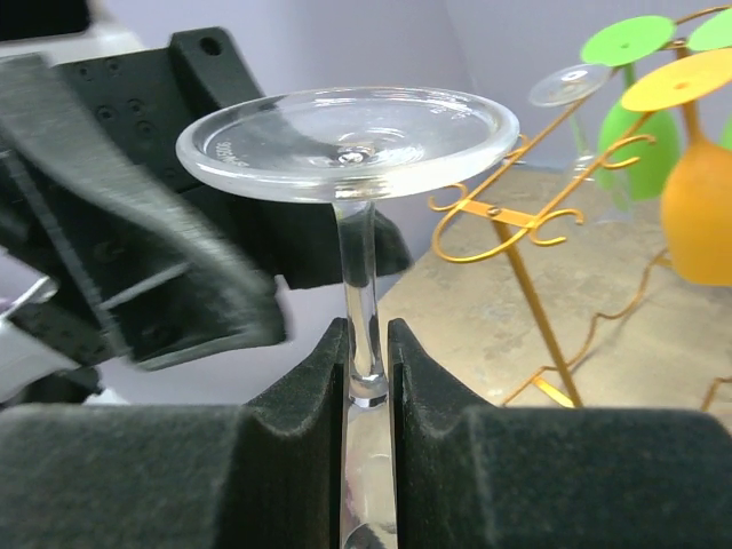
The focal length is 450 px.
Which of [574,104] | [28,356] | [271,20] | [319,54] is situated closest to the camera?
[28,356]

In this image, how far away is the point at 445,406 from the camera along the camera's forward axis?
0.254ft

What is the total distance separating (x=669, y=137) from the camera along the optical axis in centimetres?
44.5

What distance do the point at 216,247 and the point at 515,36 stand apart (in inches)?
33.31

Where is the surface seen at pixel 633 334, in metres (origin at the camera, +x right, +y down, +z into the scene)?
(0.335, 0.069, 0.574)

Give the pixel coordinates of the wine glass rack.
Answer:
[494,213]

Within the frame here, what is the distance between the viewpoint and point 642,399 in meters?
0.51

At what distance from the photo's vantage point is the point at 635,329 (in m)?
0.58

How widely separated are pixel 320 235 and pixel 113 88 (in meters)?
0.09

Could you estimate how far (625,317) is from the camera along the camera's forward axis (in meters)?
0.60

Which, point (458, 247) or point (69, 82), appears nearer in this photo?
point (69, 82)

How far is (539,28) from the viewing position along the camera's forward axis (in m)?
0.74

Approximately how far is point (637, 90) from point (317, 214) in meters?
0.32

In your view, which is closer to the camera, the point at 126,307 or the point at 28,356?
the point at 126,307

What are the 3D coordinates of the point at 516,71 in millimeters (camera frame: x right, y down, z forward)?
(266, -390, 830)

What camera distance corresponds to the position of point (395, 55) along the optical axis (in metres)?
0.81

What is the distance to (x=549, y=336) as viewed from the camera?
16.22 inches

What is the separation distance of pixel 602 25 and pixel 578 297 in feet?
1.34
